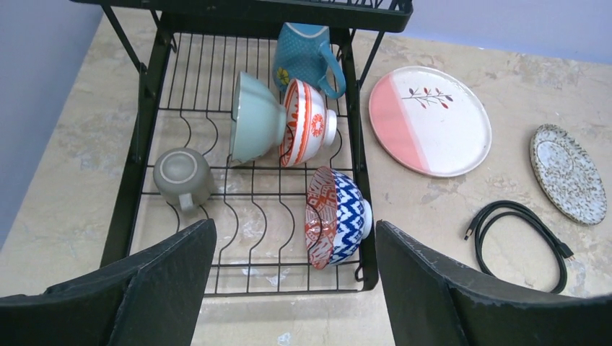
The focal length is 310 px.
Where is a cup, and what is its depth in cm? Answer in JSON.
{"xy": [304, 58], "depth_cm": 40.7}
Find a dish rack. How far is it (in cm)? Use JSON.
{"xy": [217, 34], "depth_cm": 50.2}
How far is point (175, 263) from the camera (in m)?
0.103
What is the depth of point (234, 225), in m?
0.407
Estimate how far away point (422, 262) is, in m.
0.090
